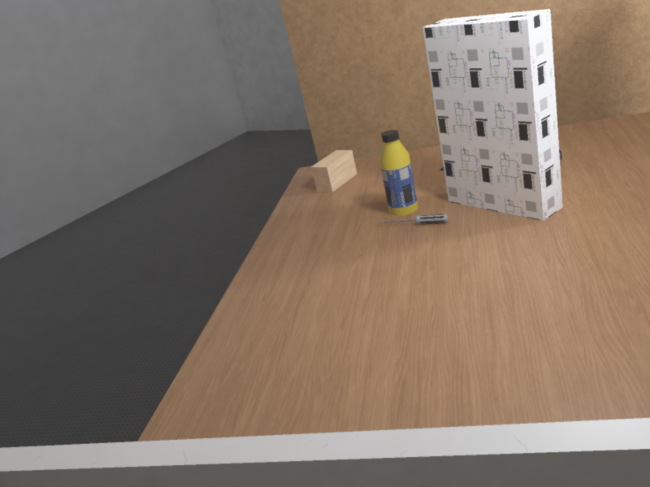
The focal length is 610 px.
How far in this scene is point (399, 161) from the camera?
1064mm

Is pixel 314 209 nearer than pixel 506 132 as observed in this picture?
No

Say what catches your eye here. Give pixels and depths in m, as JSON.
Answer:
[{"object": "block", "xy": [334, 170], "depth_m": 1.292}, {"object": "box", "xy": [497, 111], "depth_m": 0.942}, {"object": "screwdriver", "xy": [425, 219], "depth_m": 1.043}, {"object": "bottle", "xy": [397, 175], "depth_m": 1.074}]

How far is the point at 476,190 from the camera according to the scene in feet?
3.436

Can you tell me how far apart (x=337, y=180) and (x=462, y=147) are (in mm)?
344

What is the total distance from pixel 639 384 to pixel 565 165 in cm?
61.6

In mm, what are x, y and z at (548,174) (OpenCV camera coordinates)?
(346, -107, 947)

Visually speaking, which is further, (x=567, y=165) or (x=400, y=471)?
(x=567, y=165)

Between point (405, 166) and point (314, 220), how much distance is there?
0.212 meters

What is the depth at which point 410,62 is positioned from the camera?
5.149 feet

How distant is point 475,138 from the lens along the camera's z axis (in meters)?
0.999

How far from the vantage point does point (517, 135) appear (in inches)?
36.75

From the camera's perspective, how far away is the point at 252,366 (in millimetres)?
790

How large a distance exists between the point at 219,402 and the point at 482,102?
1.960 feet

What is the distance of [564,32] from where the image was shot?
147.7 cm

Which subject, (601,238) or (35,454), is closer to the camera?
(35,454)

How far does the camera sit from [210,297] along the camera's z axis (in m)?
2.443

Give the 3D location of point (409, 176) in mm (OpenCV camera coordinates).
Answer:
(150, -119, 1084)
